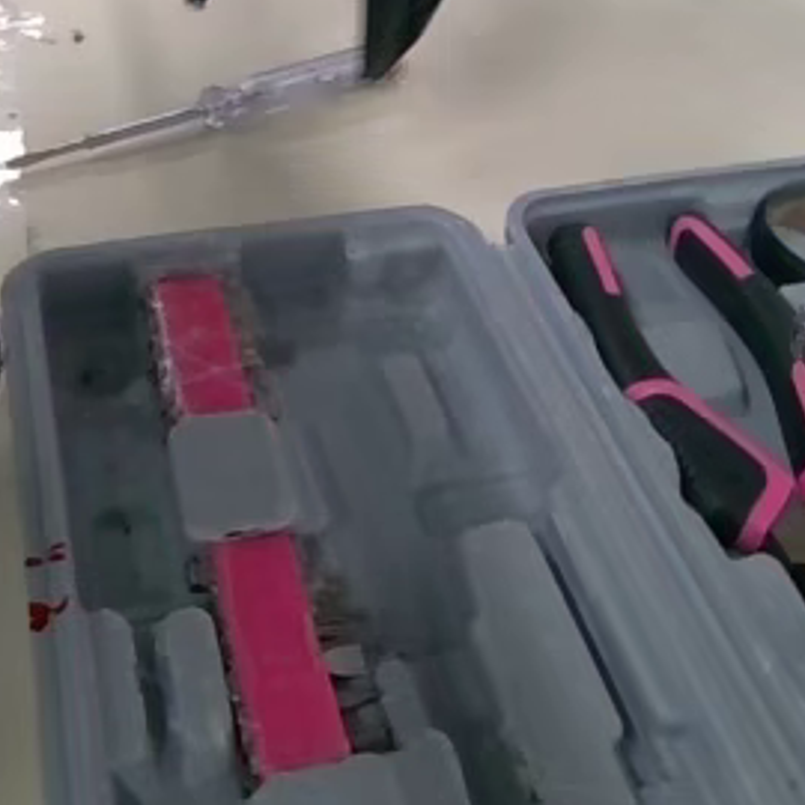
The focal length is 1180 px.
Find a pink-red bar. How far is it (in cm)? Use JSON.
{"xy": [284, 693], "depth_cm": 20.5}
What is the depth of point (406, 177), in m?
0.340
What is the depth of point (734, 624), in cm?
21.6
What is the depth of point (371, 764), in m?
0.196
